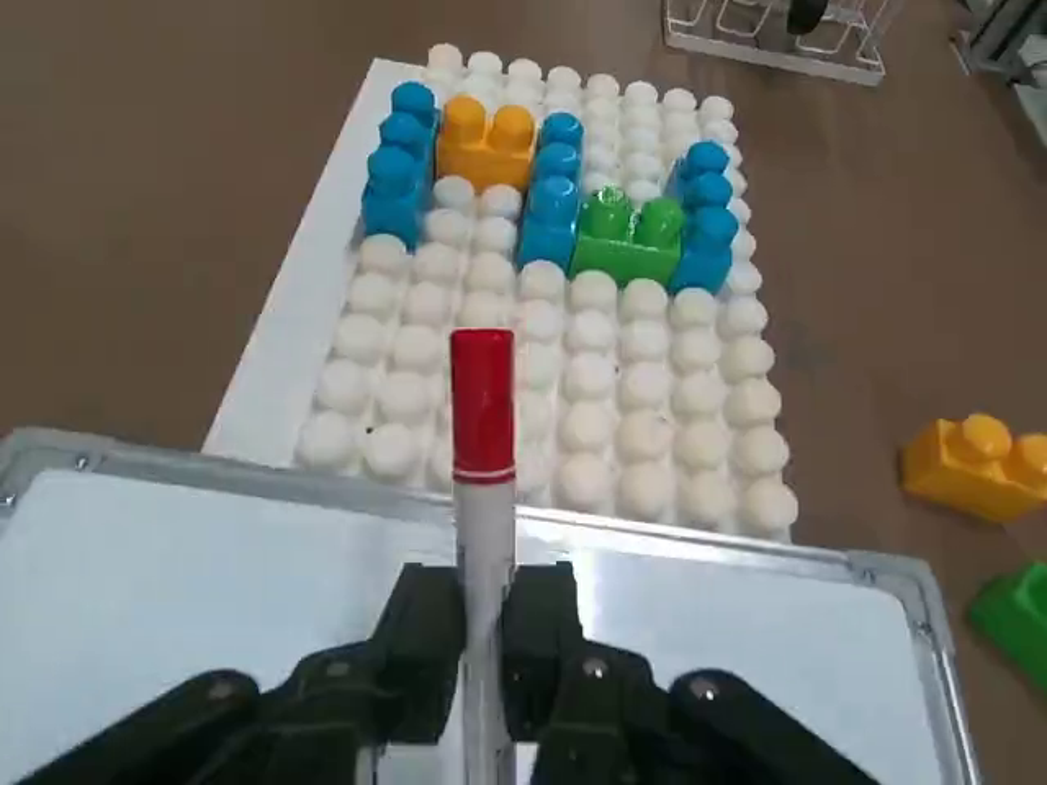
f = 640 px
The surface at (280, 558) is 2 centimeters above the table.
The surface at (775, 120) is 0 centimeters above the table.
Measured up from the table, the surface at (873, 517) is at 0 centimeters.
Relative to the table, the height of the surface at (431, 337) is 3 centimeters.
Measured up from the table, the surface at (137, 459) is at 2 centimeters.
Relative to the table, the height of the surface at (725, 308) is 3 centimeters.
